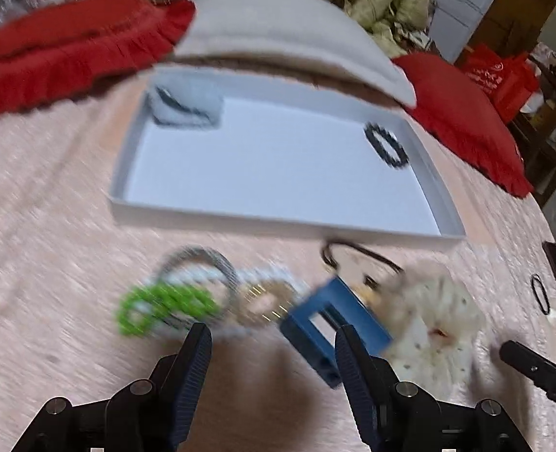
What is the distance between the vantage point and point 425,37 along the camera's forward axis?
860 millimetres

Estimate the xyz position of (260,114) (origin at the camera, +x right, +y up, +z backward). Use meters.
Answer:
(-0.019, 0.131, -0.335)

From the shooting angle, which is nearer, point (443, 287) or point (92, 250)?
point (92, 250)

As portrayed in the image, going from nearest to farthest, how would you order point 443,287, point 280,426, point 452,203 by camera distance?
point 280,426 < point 443,287 < point 452,203

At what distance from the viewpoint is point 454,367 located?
0.18 metres

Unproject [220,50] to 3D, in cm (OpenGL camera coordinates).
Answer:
(-7.5, 24.2, -35.6)

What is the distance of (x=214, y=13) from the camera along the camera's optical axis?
344mm

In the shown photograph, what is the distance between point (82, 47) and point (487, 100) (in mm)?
700

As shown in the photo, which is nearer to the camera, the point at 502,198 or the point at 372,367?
the point at 372,367

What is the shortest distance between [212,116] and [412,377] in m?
0.29

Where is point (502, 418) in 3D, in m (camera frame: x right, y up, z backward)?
(0.065, -0.051, -0.053)

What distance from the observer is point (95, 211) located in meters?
0.21

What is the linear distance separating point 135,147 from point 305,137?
184 mm

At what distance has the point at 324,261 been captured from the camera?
241 millimetres

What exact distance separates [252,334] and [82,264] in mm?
133

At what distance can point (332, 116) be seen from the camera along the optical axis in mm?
377

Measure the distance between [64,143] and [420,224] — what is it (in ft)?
1.27

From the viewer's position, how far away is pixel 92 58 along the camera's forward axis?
10.01 inches

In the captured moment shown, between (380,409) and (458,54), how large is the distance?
4.934 feet

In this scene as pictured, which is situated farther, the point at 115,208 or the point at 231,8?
the point at 231,8

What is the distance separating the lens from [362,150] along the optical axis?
0.35 meters

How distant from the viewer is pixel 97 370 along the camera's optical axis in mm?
146

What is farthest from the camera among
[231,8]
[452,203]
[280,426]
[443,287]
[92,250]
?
[231,8]
